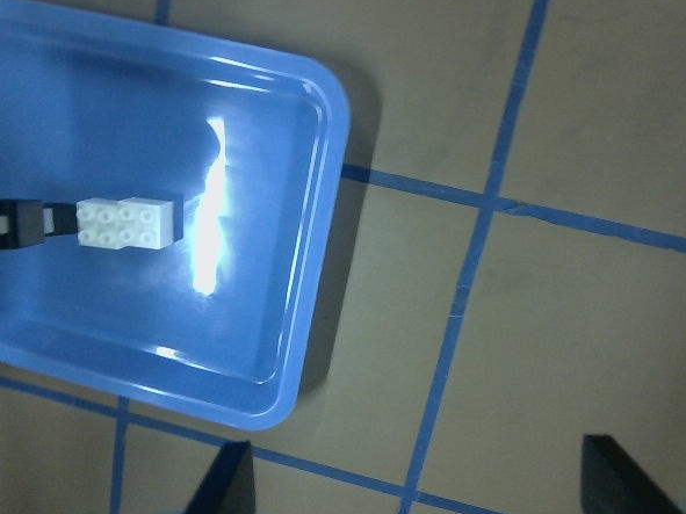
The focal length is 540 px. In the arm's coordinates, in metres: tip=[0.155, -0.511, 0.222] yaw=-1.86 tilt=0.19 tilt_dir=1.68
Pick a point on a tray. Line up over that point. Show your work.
Tray: at (120, 109)
Where the gripper would land: (448, 276)
Error right in the image: about -0.233 m
Error up in the image: about 0.123 m
Image right, in the arm's axes = (cos(yaw), sin(yaw)) = (cos(-1.86), sin(-1.86)) = (-0.285, -0.958)
Image up, in the arm's axes = (-sin(yaw), cos(yaw)) = (0.958, -0.285)
Move = error right * image right + error up * image up = -0.233 * (-0.285, -0.958) + 0.123 * (0.958, -0.285) = (0.184, 0.188) m
New position = tip + move = (0.155, -0.511) + (0.184, 0.188) = (0.339, -0.323) m
Length of the move = sqrt(0.184^2 + 0.188^2) = 0.263 m
Lined up before the move (within 0.02 m)? 0.263 >= 0.02, so no
